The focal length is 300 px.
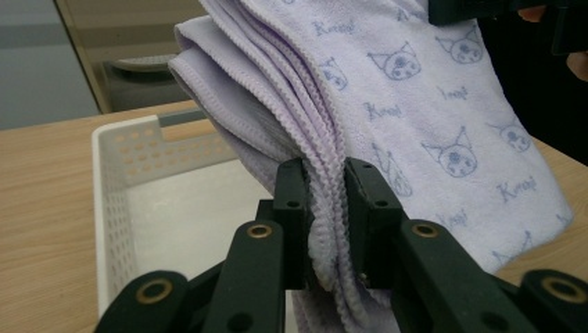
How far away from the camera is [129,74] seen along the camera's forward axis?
1.793 m

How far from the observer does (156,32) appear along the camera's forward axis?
1268 mm

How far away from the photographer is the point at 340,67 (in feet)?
0.498

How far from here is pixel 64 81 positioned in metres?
1.166

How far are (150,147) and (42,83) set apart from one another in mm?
1141

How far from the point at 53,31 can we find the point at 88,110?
1.056 ft

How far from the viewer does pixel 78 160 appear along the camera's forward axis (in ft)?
1.293

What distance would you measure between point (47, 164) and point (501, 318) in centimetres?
48.7

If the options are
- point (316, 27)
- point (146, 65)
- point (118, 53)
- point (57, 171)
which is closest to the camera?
point (316, 27)

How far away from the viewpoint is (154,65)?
67.04 inches

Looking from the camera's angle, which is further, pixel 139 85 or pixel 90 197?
pixel 139 85

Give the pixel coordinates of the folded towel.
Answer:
[416,118]

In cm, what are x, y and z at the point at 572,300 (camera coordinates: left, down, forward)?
(-4.9, 2.4, 5.3)

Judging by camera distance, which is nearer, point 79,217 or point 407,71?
point 407,71

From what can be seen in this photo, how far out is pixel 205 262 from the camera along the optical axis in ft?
0.968

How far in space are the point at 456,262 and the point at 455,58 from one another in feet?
0.540

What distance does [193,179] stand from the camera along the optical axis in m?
0.378

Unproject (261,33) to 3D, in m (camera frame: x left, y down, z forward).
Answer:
(0.012, -0.050, 0.113)
